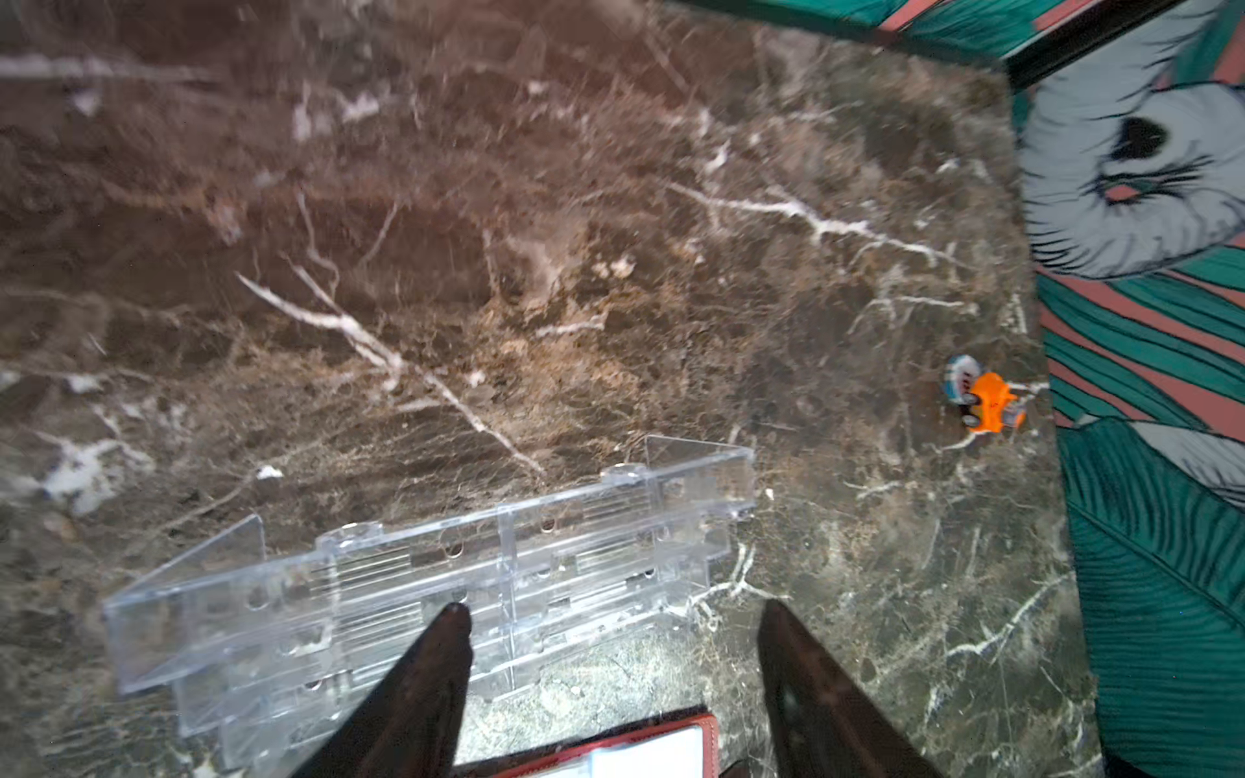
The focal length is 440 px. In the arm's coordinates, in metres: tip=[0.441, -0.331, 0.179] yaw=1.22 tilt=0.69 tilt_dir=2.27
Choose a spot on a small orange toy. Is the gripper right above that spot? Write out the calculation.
Small orange toy: pixel (987, 397)
Spot straight below the gripper: (502, 510)
Gap right in the image ≈ 0.385 m
Gap up in the image ≈ 0.064 m
Image right, in the arm's axes = (cos(yaw), sin(yaw)) = (cos(1.22), sin(1.22)) = (0.344, 0.939)
Image up, in the arm's axes = (-sin(yaw), cos(yaw)) = (-0.939, 0.344)
Move = gap right × image right + gap up × image up = 0.385 × (0.344, 0.939) + 0.064 × (-0.939, 0.344) = (0.072, 0.384) m
Target = tip + move = (0.441, -0.331) + (0.072, 0.384) = (0.513, 0.053) m
Distance to move = √(0.072² + 0.384²) = 0.391 m
Lined up (within 0.02 m)? 0.391 ≥ 0.02, so no
